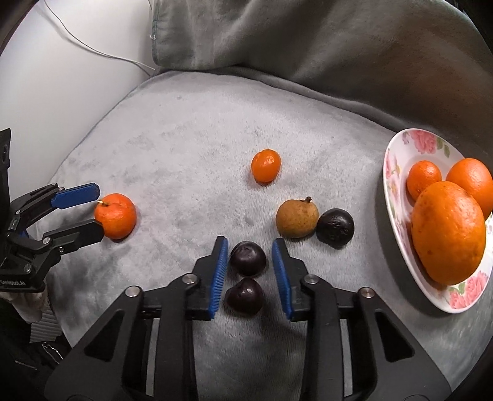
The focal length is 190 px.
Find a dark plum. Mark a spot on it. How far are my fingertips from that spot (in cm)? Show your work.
Where the fingertips would meet: pixel (249, 246), depth ~ 12.9 cm
Dark plum: pixel (247, 259), depth ~ 10.8 cm
Ahead = object depth - fingertip depth = 10.8 - 12.9 = -2.1 cm
Right of the fingertips ~ -0.1 cm
Down from the fingertips ~ 0.2 cm
Total distance = sqrt(ahead**2 + right**2 + down**2) = sqrt((-2.1)**2 + (-0.1)**2 + 0.2**2) = 2.1 cm
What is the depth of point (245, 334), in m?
0.097
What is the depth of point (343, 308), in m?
0.063
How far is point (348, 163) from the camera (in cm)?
15.3
